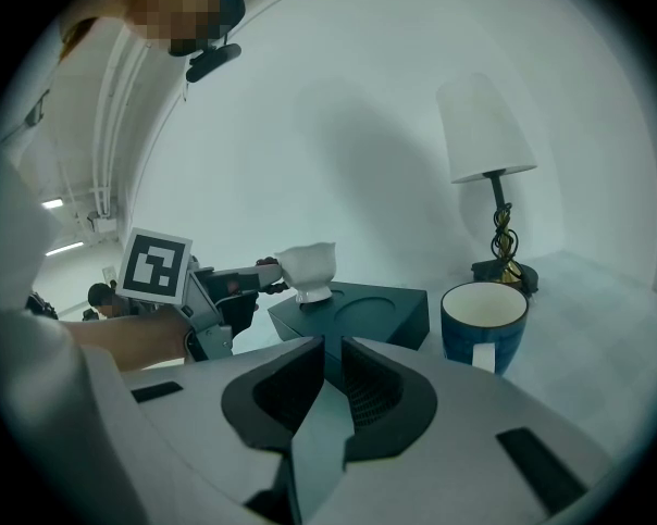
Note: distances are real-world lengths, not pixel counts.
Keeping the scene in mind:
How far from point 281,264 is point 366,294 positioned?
0.13 m

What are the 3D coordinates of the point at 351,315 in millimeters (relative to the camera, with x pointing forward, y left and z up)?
(203, -29, -68)

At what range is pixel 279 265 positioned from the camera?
0.22 meters

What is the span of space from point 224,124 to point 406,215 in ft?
2.41

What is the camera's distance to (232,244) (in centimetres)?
60.8

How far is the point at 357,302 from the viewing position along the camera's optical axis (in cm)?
23.1

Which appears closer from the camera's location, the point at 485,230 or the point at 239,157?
the point at 485,230

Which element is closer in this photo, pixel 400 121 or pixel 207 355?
pixel 207 355

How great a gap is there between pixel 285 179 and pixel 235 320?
39.8 cm

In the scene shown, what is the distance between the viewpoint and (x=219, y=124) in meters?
0.48

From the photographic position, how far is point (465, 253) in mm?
308

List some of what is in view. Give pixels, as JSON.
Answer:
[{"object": "lamp", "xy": [488, 146]}]

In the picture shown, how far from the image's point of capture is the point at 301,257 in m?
0.22

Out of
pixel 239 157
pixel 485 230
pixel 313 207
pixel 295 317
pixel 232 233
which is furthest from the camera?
pixel 232 233

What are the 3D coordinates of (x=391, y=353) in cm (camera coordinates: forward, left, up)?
(7.8, -3.3, -4.9)

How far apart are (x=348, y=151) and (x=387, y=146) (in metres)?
0.09

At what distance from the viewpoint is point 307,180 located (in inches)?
16.23

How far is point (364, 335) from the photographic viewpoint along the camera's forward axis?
6.32 inches
